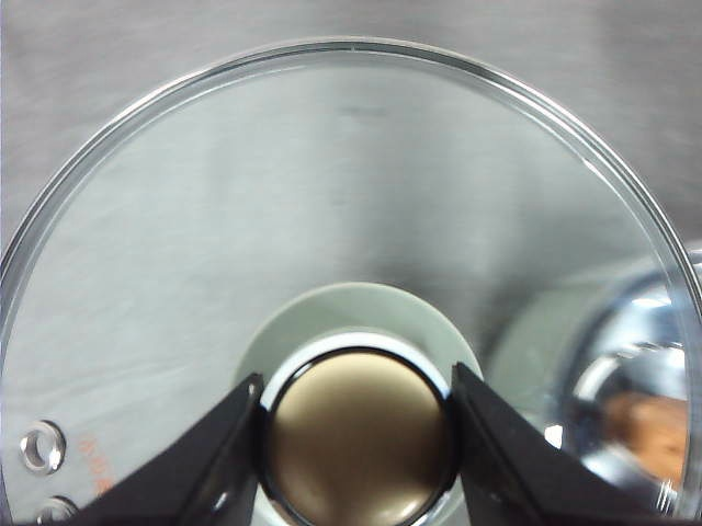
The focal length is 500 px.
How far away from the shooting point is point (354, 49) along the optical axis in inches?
7.13

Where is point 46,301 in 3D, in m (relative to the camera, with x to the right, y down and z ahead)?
(-0.261, 0.033, 0.410)

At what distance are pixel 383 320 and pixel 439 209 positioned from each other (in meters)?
0.316

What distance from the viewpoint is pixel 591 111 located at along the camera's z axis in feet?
1.419

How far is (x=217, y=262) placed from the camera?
414 mm

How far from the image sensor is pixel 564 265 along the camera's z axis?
408mm

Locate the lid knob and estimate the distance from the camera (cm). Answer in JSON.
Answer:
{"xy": [357, 433], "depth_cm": 8.4}

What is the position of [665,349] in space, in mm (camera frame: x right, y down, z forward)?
(200, 58, 334)

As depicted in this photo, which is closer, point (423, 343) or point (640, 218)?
point (423, 343)

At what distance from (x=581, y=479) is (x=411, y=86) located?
1.379 feet

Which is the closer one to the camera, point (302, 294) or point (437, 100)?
point (302, 294)

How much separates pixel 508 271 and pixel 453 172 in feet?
0.313

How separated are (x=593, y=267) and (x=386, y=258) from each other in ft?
0.553

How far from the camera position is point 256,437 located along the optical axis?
8.7 centimetres

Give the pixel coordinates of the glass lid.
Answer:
(329, 209)

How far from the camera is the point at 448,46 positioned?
448mm

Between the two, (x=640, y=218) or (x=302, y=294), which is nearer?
(x=640, y=218)

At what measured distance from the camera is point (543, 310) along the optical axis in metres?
0.399

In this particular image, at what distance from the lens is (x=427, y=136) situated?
433 mm
